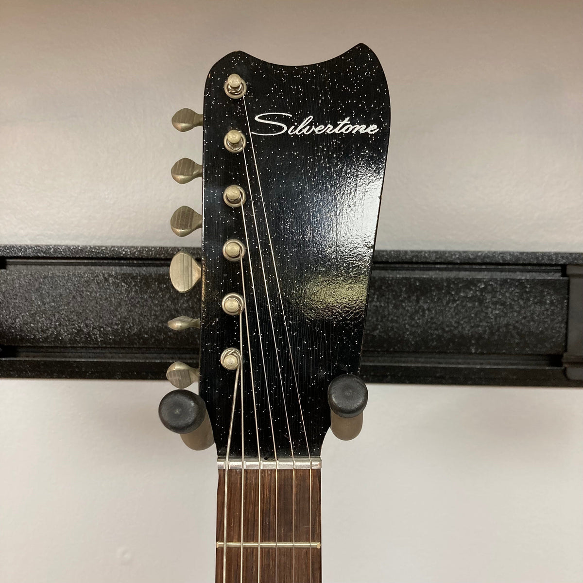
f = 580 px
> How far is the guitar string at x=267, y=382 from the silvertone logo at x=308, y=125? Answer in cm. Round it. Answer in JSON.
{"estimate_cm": 11}
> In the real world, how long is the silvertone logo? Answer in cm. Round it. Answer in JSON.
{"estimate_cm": 5}
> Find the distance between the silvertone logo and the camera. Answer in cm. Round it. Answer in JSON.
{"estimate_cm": 24}
